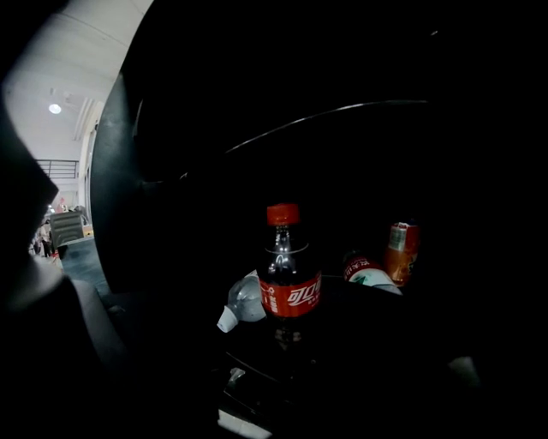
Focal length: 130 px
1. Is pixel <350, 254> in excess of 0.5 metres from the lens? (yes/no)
no
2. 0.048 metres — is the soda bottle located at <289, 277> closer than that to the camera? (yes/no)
no
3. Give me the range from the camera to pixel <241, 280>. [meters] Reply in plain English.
Along the camera's viewing axis, pixel <241, 280> is 0.184 metres out.
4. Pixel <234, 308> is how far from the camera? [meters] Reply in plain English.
The z-distance from the camera to pixel <234, 308> is 0.139 metres.
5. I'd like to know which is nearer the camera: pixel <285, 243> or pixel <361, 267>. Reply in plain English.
Between pixel <361, 267> and pixel <285, 243>, the nearer to the camera turns out to be pixel <285, 243>.
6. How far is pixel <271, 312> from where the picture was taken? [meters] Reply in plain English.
Pixel <271, 312> has a depth from the camera of 0.102 metres.
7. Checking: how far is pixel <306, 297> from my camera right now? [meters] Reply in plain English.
The distance from the camera to pixel <306, 297> is 0.089 metres.
